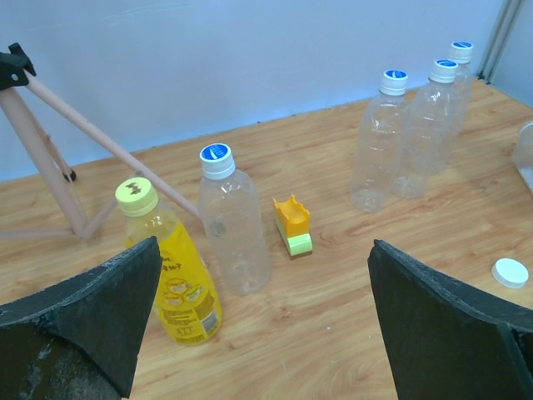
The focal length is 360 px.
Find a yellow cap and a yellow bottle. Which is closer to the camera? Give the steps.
Yellow cap: pixel (137, 196), depth ≈ 27.7 cm
Yellow bottle: pixel (186, 300), depth ≈ 35.2 cm
Depths: 27.7 < 35.2
Closer: yellow cap
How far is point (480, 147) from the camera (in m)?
0.679
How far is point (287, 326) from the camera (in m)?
0.431
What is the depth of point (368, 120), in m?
0.467
